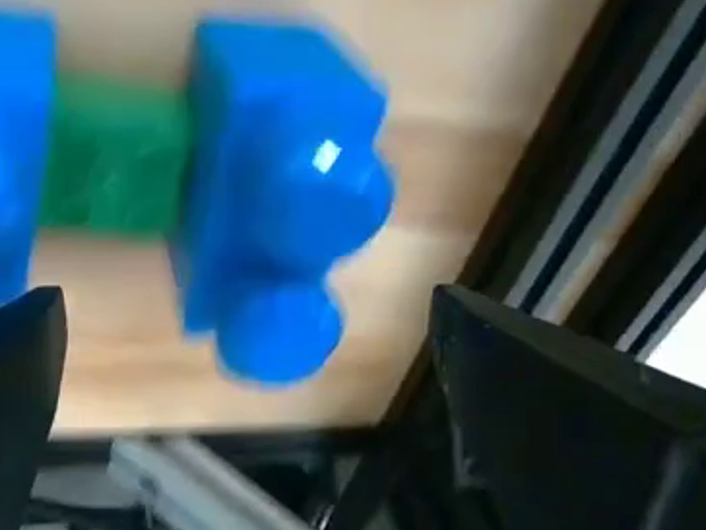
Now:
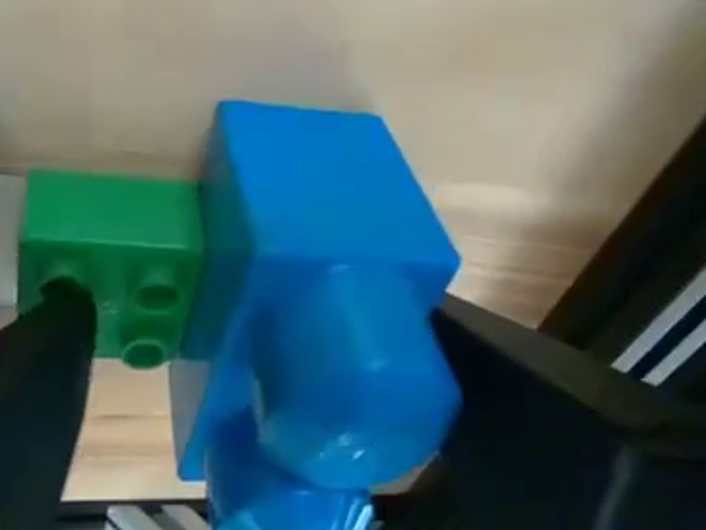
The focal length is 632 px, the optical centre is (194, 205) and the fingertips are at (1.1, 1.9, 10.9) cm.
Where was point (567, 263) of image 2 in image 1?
[495, 170]
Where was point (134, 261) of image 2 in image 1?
[139, 139]
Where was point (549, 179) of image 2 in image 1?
[473, 97]
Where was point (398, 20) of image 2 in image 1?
out of view
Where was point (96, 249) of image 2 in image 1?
[111, 132]
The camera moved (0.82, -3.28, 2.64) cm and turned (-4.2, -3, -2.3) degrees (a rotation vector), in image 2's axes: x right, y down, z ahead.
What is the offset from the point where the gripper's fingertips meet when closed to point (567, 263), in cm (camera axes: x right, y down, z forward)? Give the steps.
Same point in image 1: (495, 170)
Lens distortion: small
Without the rotation = (495, 170) rotated by (4.2, 3, 2.3) degrees = (541, 135)
Shift in y = 135 − 263 = -128 px
Pixels from centre = 135 − 205 = -70 px
Depth = (focal length × move down − pixels from centre × move ahead) / shift = (632 × (-3.28) − (-70) × 2.64) / (-128) = (-2072.96 − (-184.8)) / (-128) = -1888.16 / (-128) = 14.8 cm
Right of the camera = (x − centre x) × depth / focal length = (567 − 194) × 14.8 / 632 = 8.7 cm
Down from the camera = (y − centre y) × depth / focal length = (263 − 205) × 14.8 / 632 = 1.4 cm
From the fingertips = (right, down, depth) − fingertips = (8.7, 1.4, 14.8) − (1.1, 1.9, 10.9) = (7.6, -0.5, 3.9) cm
Is that point where the fingertips would close? no
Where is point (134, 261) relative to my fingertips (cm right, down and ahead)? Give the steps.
Same point in image 1: (139, 139)
Lens distortion: small
Without the rotation = (139, 139) rotated by (4.2, 3, 2.3) degrees = (175, 90)
Shift in y = 90 − 261 = -171 px
Pixels from centre = 90 − 205 = -115 px
Depth = (focal length × move down − pixels from centre × move ahead) / shift = (632 × (-3.28) − (-115) × 2.64) / (-171) = (-2072.96 − (-303.6)) / (-171) = -1769.36 / (-171) = 10.3 cm
Right of the camera = (x − centre x) × depth / focal length = (134 − 194) × 10.3 / 632 = -1.0 cm
Down from the camera = (y − centre y) × depth / focal length = (261 − 205) × 10.3 / 632 = 0.9 cm
From the fingertips = (right, down, depth) − fingertips = (-1.0, 0.9, 10.3) − (1.1, 1.9, 10.9) = (-2.1, -1.0, -0.6) cm
Is that point where the fingertips would close? maybe
